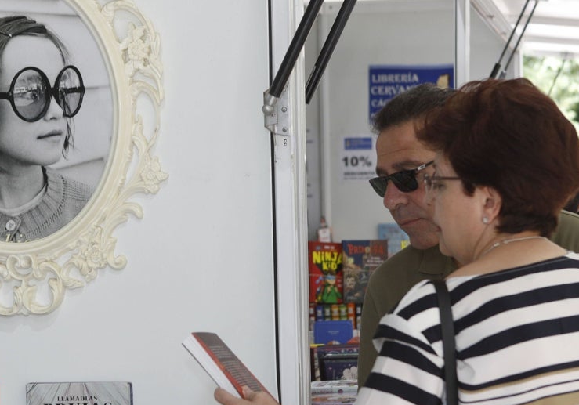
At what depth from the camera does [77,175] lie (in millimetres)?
2458

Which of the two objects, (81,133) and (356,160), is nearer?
(81,133)

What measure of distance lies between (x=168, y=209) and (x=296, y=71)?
467 millimetres

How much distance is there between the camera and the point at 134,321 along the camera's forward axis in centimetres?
245

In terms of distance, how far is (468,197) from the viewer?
69.7 inches

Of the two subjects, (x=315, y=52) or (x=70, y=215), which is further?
(x=315, y=52)

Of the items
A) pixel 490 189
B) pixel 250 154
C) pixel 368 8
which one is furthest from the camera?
pixel 368 8

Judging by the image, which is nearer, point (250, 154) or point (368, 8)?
point (250, 154)

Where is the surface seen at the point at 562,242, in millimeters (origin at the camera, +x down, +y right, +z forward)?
(104, 710, 2570)

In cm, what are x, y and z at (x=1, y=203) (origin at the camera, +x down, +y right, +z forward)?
(0, -74, 249)

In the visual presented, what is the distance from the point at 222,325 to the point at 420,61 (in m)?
5.62

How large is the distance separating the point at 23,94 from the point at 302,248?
2.67 ft

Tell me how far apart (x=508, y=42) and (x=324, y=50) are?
364cm

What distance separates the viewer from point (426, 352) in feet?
5.32

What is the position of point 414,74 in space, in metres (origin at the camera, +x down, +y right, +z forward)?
(-1.02, 0.99, 7.74)

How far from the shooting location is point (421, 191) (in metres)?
2.39

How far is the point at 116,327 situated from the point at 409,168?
0.83m

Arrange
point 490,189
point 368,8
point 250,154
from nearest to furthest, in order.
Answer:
point 490,189 < point 250,154 < point 368,8

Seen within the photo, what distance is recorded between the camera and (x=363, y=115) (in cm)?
796

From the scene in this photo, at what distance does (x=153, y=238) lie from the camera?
2434 mm

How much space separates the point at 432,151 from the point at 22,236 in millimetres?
1056

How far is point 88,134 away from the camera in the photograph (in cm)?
245

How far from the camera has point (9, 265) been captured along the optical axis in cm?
247
